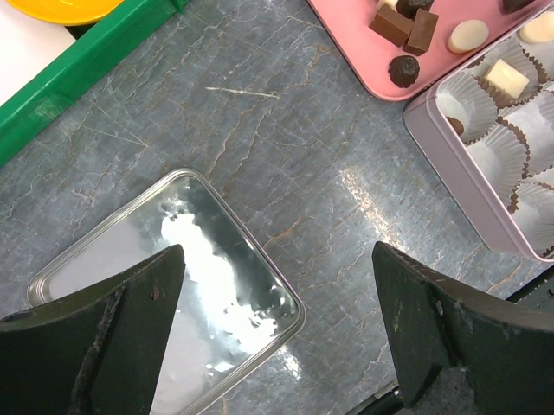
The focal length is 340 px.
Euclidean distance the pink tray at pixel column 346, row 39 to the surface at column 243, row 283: 24.9 cm.
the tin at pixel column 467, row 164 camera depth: 28.3 cm.
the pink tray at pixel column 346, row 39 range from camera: 32.0 cm.
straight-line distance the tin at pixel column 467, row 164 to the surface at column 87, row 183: 33.1 cm.
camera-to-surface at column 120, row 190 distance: 30.5 cm.
